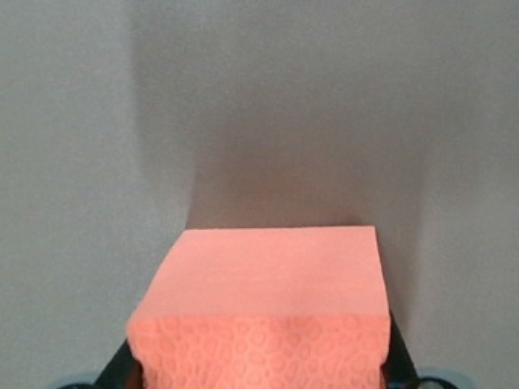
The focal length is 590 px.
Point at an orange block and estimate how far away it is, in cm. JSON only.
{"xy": [257, 331], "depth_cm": 12.3}
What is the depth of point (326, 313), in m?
0.123
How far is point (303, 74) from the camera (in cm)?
17.8
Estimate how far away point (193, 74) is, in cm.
17.8
